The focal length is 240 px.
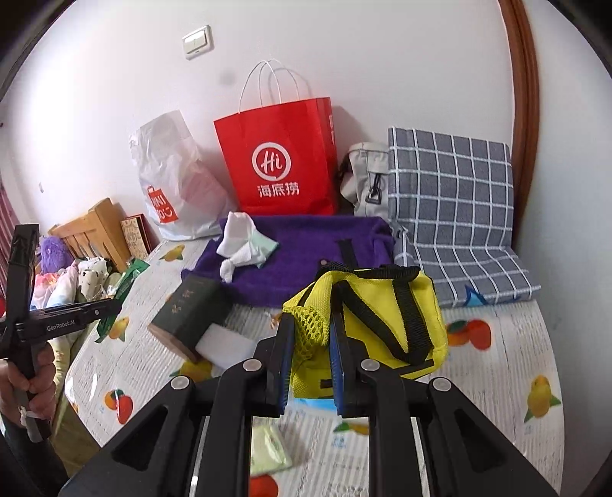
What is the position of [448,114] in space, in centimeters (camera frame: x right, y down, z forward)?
(32.0, -33.8, 40.4)

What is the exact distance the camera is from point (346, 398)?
0.064 meters

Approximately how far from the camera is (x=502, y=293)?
0.271m

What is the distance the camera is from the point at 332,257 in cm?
42.5

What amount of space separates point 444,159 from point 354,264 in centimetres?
25.3

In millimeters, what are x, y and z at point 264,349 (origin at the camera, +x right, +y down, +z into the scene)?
(-19, 36, 89)

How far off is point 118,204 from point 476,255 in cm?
126.6

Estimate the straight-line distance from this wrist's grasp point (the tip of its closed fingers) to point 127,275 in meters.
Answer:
0.231

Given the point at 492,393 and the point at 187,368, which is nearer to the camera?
the point at 492,393

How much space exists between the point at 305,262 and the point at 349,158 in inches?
9.80

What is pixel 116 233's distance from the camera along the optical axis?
779 millimetres

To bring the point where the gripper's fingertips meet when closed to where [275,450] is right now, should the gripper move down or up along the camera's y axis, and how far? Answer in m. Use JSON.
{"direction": "down", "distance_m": 0.155}

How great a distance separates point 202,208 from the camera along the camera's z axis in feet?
1.628

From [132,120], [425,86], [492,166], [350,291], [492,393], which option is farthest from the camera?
[132,120]

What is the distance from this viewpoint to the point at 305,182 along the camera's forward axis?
467 millimetres

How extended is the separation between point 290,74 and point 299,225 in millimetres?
364

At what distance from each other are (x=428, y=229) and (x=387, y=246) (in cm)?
8.4

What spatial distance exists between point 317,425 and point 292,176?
1.432 feet

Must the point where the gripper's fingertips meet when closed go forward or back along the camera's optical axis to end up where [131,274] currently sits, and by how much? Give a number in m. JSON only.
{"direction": "forward", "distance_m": 0.087}

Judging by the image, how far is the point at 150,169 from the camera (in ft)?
1.342

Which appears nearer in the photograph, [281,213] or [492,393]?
[492,393]

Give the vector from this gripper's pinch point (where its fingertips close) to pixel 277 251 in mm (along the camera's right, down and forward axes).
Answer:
(-67, -52, 335)

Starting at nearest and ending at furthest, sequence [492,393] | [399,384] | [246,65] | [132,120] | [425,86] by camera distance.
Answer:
[399,384], [492,393], [425,86], [246,65], [132,120]

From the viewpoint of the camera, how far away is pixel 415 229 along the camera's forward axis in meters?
0.381

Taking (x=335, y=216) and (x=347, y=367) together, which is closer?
(x=347, y=367)

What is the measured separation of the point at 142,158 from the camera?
389 millimetres

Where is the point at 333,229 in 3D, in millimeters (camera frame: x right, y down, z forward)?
(47, -61, 484)
